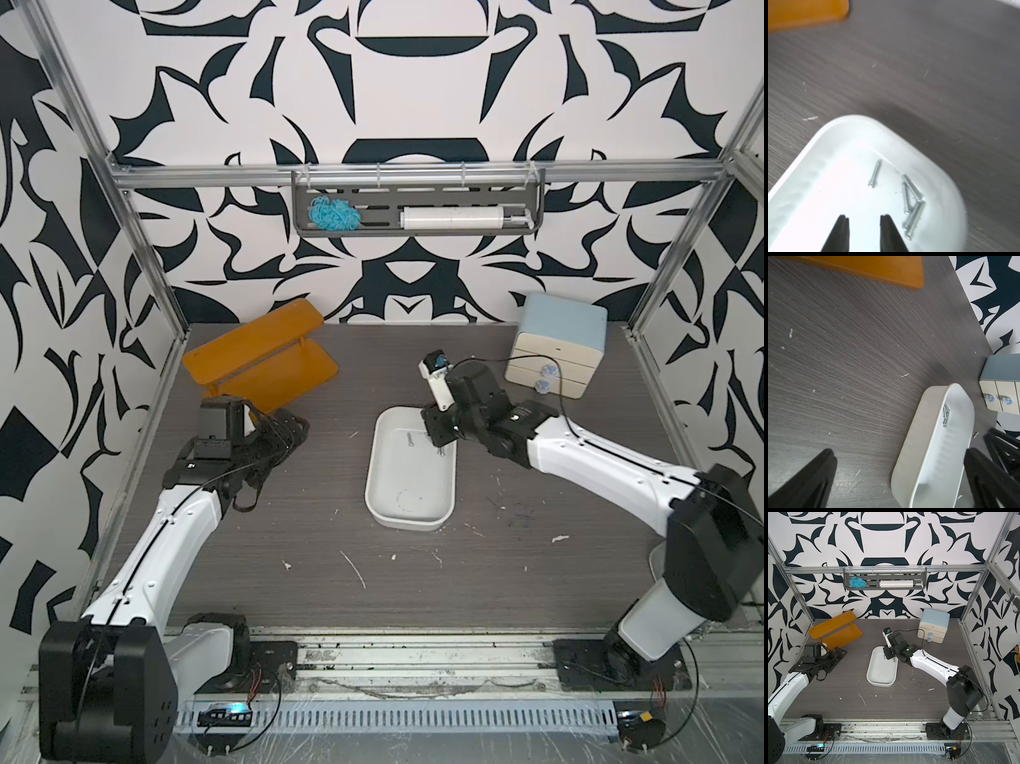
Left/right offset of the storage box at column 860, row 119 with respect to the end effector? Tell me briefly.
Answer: For the storage box at column 860, row 119: 0.012 m to the left.
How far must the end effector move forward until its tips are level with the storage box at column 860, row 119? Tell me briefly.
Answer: Roughly 0.081 m.
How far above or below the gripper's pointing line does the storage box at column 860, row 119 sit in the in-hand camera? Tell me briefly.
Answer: Estimate: 0.025 m up.
